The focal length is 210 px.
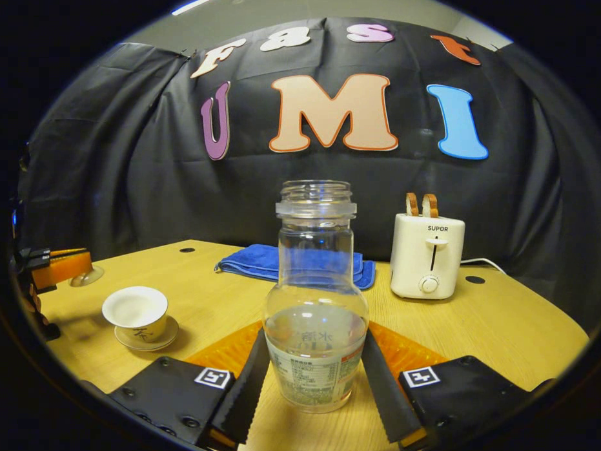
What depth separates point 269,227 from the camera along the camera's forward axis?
671mm

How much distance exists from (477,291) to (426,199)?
26.5 centimetres

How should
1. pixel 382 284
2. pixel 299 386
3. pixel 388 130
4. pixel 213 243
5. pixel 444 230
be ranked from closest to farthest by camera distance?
pixel 299 386
pixel 444 230
pixel 382 284
pixel 388 130
pixel 213 243

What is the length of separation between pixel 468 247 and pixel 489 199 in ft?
0.58

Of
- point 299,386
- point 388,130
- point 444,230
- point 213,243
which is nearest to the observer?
point 299,386

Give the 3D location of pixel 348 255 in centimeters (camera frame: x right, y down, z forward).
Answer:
(2.4, 1.7, 9.9)

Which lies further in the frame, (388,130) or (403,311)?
(388,130)

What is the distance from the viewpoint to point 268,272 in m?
0.45

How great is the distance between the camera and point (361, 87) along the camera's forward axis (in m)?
0.47

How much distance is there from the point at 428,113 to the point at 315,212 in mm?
607

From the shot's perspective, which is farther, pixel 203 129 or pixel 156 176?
pixel 156 176

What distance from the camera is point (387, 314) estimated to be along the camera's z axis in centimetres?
28.2

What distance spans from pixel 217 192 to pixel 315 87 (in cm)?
53.4

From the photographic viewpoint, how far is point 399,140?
0.47 m

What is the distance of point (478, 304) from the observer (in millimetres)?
252

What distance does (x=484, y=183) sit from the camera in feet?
1.30

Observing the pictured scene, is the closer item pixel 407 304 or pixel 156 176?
pixel 407 304

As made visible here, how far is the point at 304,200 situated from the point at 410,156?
520 mm

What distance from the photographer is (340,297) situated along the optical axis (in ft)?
0.31

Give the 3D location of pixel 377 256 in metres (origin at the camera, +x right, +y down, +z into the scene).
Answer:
(0.224, 0.103, 0.562)

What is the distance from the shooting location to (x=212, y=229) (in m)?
0.76

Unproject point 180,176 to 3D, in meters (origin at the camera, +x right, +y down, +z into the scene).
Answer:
(-0.530, -0.245, 0.774)

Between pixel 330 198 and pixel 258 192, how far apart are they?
1.943 feet
